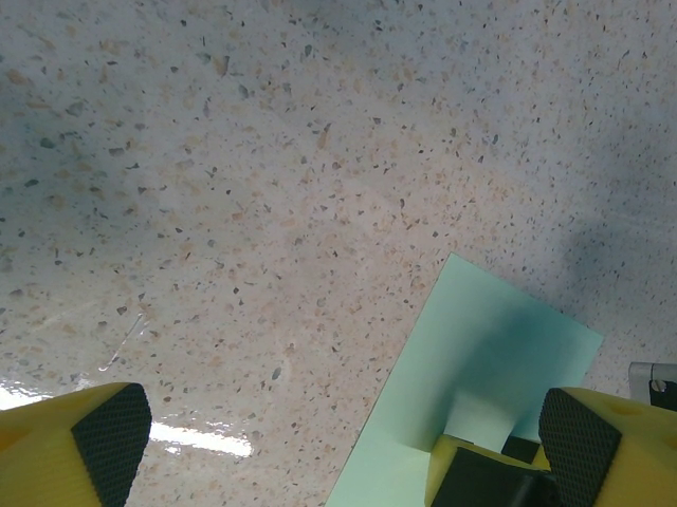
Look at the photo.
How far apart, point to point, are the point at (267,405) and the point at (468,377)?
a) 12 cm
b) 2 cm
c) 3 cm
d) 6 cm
a) 12 cm
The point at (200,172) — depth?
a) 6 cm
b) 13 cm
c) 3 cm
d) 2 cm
b) 13 cm
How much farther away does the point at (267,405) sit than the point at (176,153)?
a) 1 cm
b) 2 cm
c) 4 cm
c) 4 cm
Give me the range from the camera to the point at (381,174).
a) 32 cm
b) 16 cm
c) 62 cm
b) 16 cm
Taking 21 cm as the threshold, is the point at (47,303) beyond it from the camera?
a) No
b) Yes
a) No
